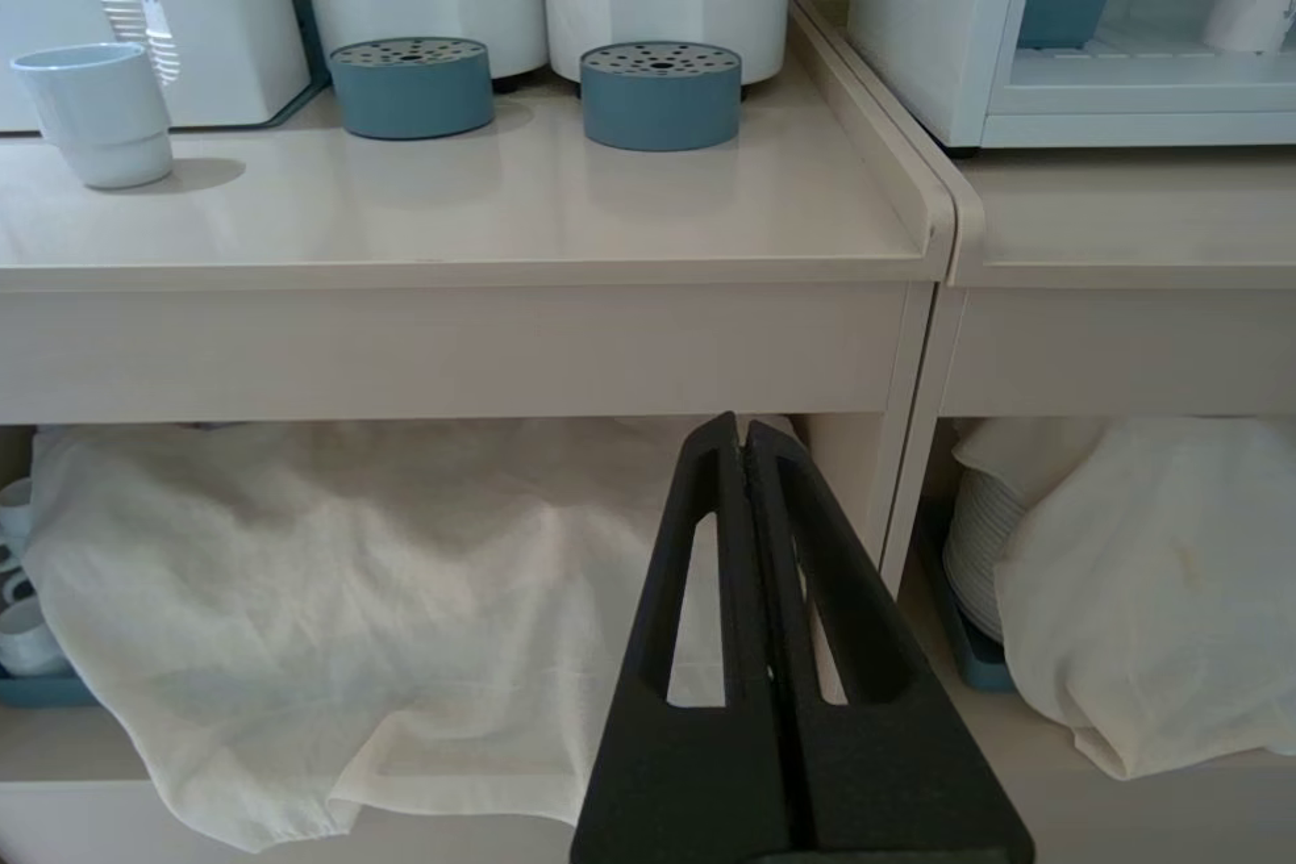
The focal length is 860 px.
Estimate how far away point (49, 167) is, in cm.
60.3
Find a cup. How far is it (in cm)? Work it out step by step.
Pixel: (91, 83)
Edges: (42, 133), (161, 95)
Size in pixels = √((161 - 42)² + (133 - 95)²) = 125 px
Actual size ≈ 7.4 cm
Distance from the camera = focal length × actual size / size in pixels = 860 × 7.4 / 125 = 50.9 cm
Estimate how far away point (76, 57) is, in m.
0.56
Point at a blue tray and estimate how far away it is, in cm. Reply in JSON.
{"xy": [20, 692], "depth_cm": 82.5}
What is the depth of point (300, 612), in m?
0.77
